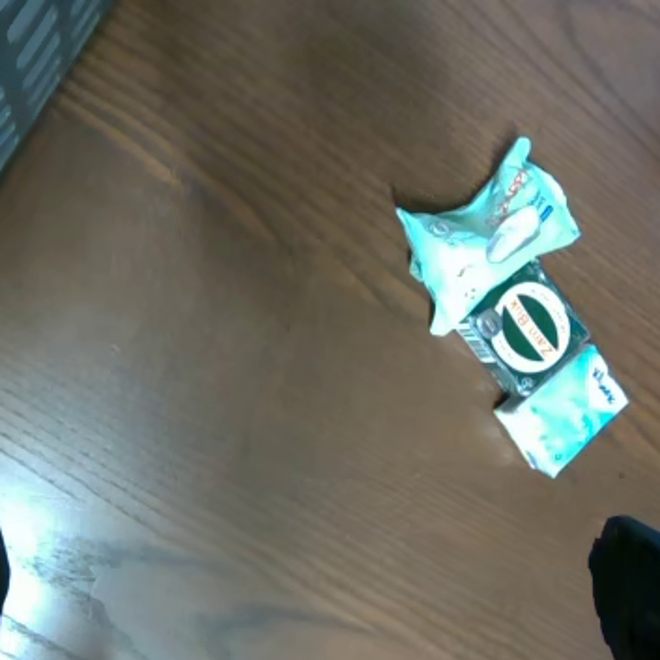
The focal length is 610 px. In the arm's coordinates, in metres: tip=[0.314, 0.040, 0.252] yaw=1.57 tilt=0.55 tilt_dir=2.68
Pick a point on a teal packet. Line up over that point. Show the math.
Teal packet: at (479, 242)
Spot straight below the gripper: (171, 410)
Offset right in the image ~ 0.171 m
Offset up in the image ~ 0.099 m
Image right, in the arm's axes = (cos(yaw), sin(yaw)) = (cos(1.57), sin(1.57)) = (0.001, 1.000)
Image up, in the arm's axes = (-sin(yaw), cos(yaw)) = (-1.000, 0.001)
Move = offset right * image right + offset up * image up = 0.171 * (0.001, 1.000) + 0.099 * (-1.000, 0.001) = (-0.099, 0.171) m
New position = tip + move = (0.314, 0.040) + (-0.099, 0.171) = (0.215, 0.211) m
Distance to move = sqrt((-0.099)**2 + 0.171**2) = 0.198 m
Already lined up (within 0.02 m)? 0.198 >= 0.02, so no
